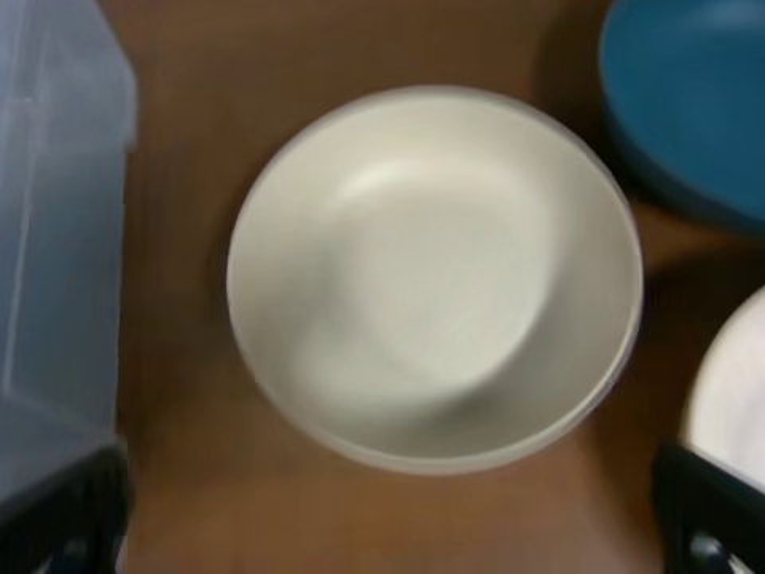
| side offset from the jaws to the white plate at <434, 268> | Right by 1.2 in. |
| the container at <5, 82> left-right relation to gripper | Left. |
| EE vertical move in image to aim at the container at <5, 82> | Up. |
| forward reach from the jaw tips to the white plate at <434, 268> | 8.3 in. |
| the container at <5, 82> range from camera | 8.3 in. |
